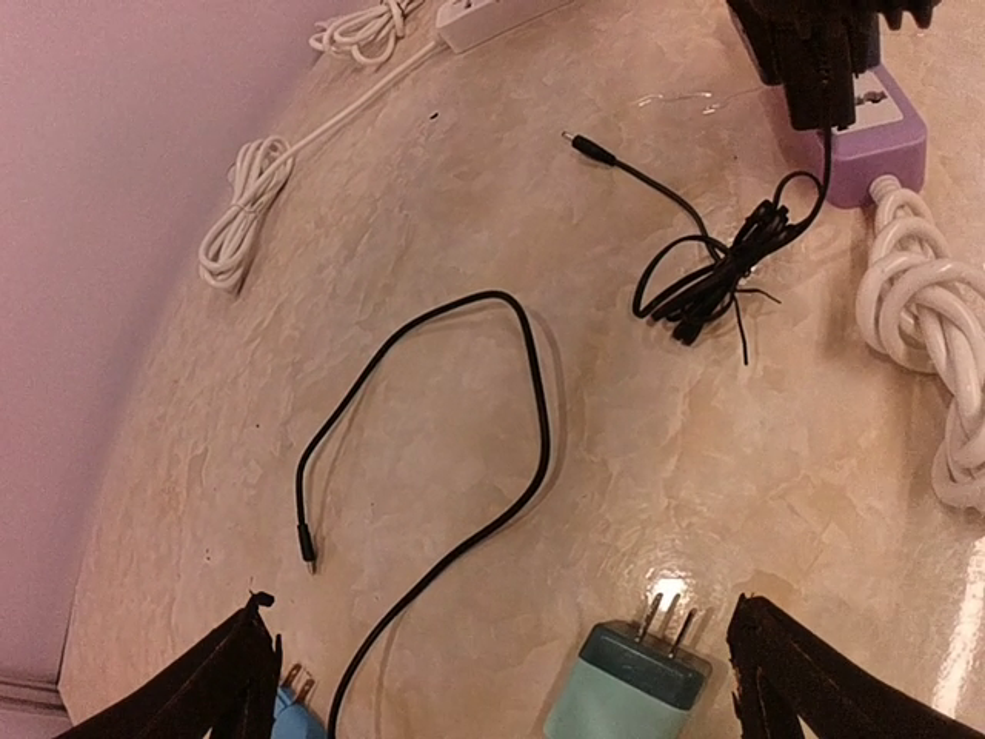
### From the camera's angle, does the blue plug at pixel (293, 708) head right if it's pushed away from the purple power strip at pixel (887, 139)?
No.

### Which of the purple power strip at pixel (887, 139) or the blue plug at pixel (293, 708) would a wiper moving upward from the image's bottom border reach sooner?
The blue plug.

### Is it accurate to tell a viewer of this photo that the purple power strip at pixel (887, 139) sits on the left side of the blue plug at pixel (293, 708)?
No.

